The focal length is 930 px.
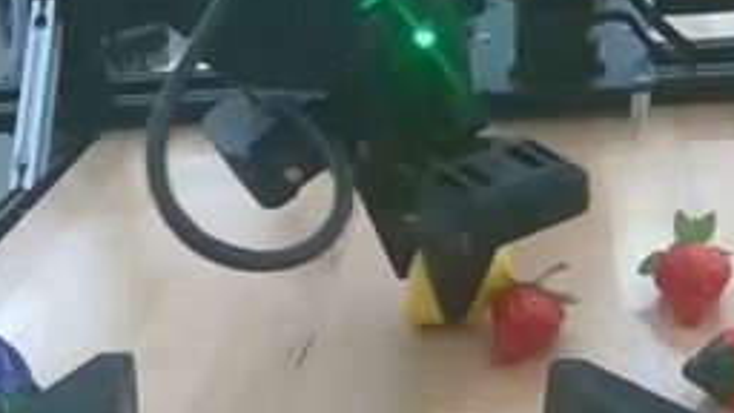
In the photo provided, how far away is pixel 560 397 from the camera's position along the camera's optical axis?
10.4 centimetres

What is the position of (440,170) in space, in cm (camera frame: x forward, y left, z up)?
(35.3, -2.6, 1.3)

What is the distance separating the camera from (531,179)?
336 mm

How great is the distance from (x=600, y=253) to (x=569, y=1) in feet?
0.708

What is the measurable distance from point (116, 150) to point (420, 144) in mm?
397

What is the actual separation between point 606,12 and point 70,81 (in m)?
0.410

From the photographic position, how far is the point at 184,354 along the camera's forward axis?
45.6cm

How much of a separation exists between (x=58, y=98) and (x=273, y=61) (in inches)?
18.74

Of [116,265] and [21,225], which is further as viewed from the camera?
[21,225]

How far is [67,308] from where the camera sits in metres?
0.506

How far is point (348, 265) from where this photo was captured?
51.7 cm

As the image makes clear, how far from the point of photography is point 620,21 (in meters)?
0.717

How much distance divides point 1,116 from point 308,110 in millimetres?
492

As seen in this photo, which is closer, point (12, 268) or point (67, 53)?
point (12, 268)

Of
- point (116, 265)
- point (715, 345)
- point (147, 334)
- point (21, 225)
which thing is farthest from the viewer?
point (21, 225)

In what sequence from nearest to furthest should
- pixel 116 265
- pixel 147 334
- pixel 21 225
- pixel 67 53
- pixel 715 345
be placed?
pixel 715 345
pixel 147 334
pixel 116 265
pixel 21 225
pixel 67 53

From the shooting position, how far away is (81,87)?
727 mm

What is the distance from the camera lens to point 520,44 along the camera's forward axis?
66.5cm

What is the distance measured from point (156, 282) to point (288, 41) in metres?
0.267

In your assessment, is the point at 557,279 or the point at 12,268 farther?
the point at 12,268

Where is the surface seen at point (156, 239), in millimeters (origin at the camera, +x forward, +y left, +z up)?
(569, 133, -20)

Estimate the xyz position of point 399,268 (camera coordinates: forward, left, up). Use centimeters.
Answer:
(46.2, -1.5, -3.1)

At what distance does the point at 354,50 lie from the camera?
0.957 ft
